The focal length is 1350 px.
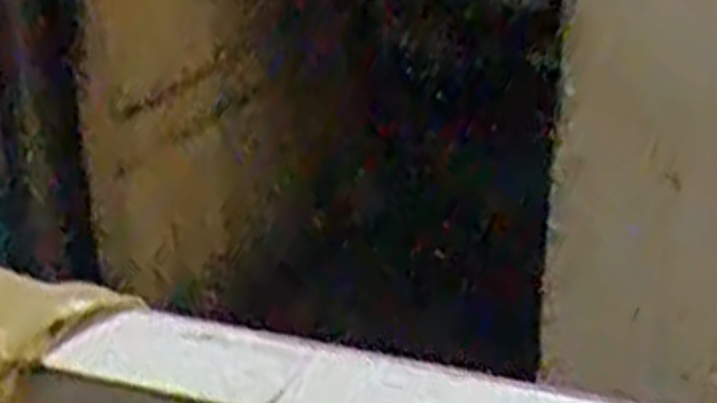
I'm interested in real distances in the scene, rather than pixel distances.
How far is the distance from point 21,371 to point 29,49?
0.329 m

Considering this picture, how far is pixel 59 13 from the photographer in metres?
1.200

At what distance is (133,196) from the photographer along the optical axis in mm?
1291

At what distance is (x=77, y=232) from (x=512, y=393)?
0.553 metres

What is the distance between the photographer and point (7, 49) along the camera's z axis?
126.7 centimetres

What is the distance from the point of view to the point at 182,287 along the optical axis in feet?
4.227

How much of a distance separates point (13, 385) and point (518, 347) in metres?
0.398

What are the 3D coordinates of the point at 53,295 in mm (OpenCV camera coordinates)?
(-248, 76, 1098)

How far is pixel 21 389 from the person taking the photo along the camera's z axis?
1066mm

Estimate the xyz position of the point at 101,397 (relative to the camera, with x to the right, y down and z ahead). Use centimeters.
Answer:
(-20.0, 15.3, 104.9)

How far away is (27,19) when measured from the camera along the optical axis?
1.232 metres

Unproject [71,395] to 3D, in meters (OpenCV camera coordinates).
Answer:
(-0.224, 0.152, 1.054)

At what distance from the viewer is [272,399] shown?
99.8cm

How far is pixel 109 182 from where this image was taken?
51.96 inches

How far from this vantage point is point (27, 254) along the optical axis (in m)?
1.388
